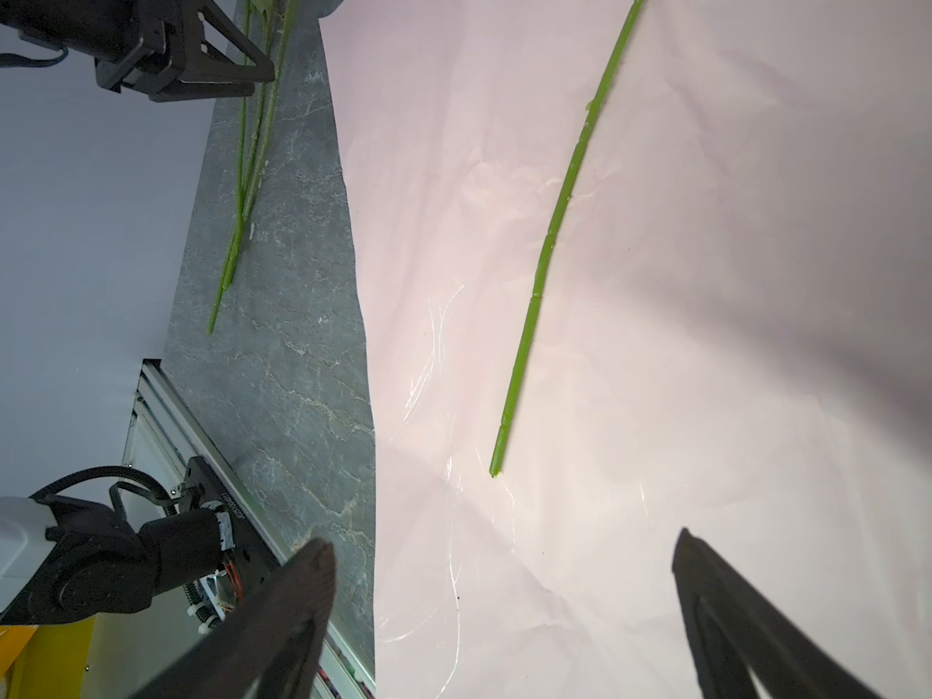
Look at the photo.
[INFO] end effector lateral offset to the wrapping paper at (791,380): 0.12m right
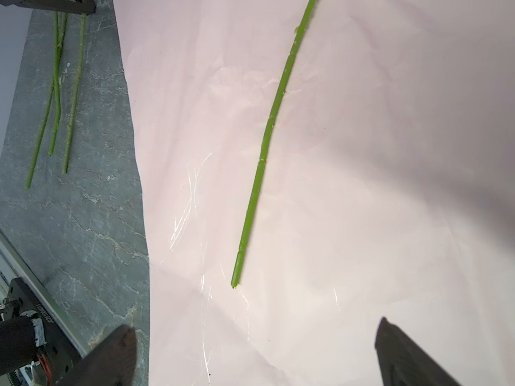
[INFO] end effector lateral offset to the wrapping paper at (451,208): 0.12m right
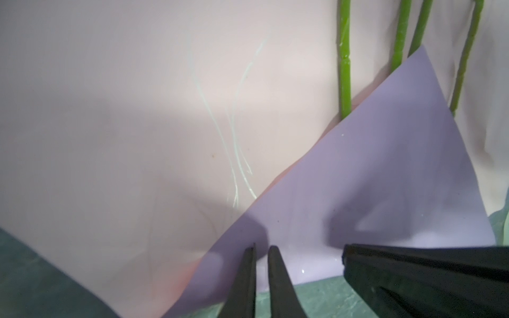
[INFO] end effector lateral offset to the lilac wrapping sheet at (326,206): 0.04m right
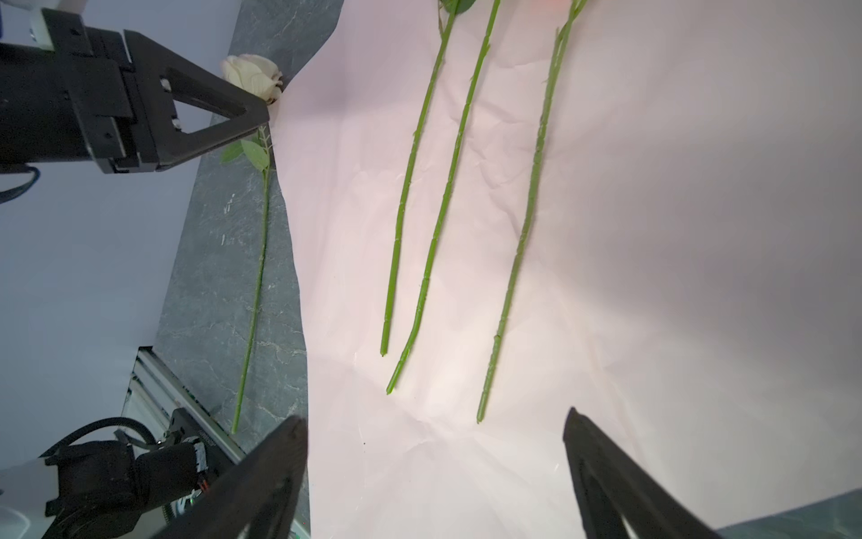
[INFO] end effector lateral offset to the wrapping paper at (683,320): 0.15m right
